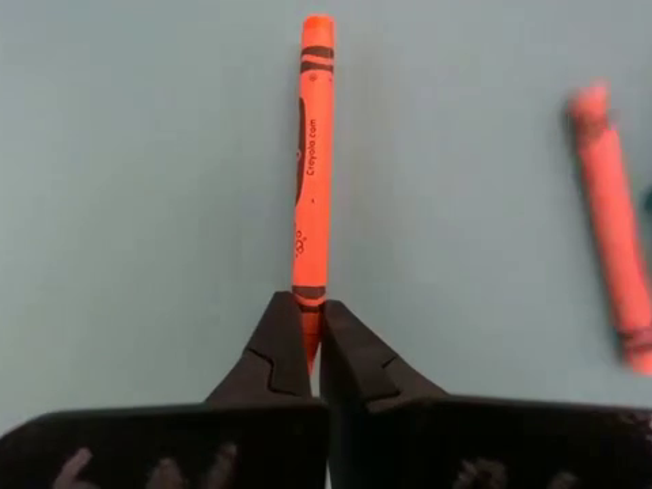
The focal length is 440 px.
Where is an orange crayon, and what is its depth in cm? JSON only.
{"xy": [606, 182], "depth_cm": 12.2}
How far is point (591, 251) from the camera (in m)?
0.127
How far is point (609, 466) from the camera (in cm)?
3.6
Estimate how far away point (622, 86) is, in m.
0.130
